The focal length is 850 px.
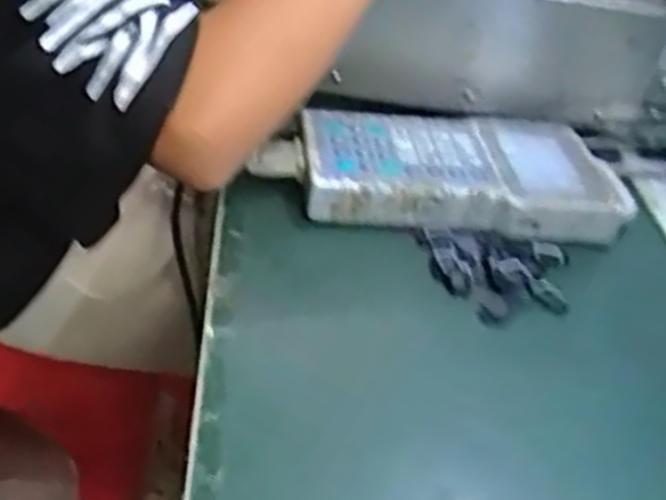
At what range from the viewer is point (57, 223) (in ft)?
1.916

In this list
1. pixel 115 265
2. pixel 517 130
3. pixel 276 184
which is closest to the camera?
pixel 276 184

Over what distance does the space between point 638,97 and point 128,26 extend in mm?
382

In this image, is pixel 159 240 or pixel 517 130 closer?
pixel 517 130

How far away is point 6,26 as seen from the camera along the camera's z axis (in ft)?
1.597

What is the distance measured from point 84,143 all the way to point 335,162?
0.152 m

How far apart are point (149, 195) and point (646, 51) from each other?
44.6 centimetres

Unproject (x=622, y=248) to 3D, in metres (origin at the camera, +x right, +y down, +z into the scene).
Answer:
(0.183, -0.001, 0.533)

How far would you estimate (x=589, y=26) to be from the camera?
0.590 meters

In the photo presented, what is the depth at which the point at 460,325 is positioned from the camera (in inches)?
18.55

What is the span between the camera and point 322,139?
55.6cm

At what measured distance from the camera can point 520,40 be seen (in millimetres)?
607

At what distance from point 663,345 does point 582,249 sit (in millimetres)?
96

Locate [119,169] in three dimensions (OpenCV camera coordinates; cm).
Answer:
(-12.6, -4.7, 50.2)

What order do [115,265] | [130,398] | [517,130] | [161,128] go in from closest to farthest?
1. [161,128]
2. [517,130]
3. [115,265]
4. [130,398]

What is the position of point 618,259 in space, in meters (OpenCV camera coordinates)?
(0.177, 0.006, 0.522)

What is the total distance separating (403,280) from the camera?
0.490m

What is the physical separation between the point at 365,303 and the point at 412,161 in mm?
110

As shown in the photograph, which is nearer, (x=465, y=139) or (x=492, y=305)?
(x=492, y=305)

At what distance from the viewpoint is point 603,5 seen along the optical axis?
57.9 cm

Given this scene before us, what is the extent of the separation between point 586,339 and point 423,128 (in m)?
0.190

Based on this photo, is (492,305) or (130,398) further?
(130,398)

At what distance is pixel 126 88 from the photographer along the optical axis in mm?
478
